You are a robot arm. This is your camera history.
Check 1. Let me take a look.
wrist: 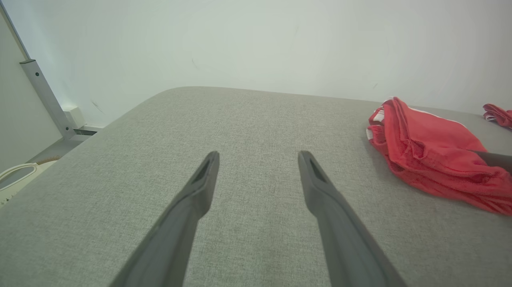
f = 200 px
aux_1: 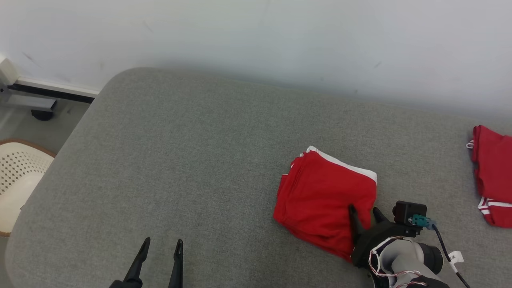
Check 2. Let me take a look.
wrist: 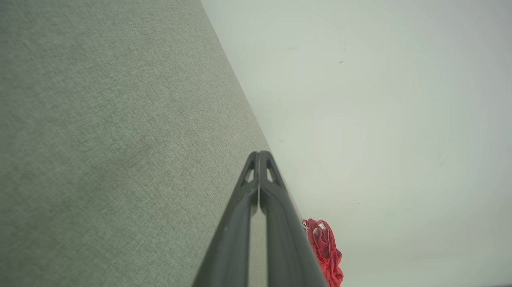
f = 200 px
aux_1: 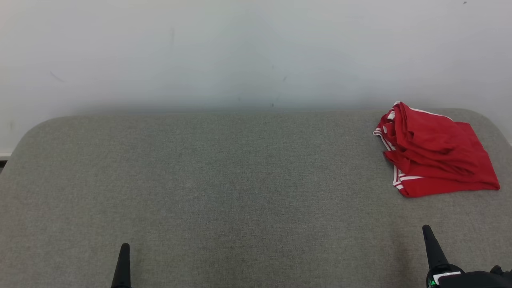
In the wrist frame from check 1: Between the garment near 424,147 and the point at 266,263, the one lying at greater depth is the garment near 424,147.
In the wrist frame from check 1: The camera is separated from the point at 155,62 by 644 mm.
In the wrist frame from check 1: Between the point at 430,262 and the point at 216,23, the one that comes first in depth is the point at 430,262.
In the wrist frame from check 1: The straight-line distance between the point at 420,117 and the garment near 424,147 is 75 mm.
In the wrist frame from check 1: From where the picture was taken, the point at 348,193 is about 218 mm away.
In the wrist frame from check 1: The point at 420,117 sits 260 mm from the camera.
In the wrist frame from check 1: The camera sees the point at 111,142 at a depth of 296 mm.
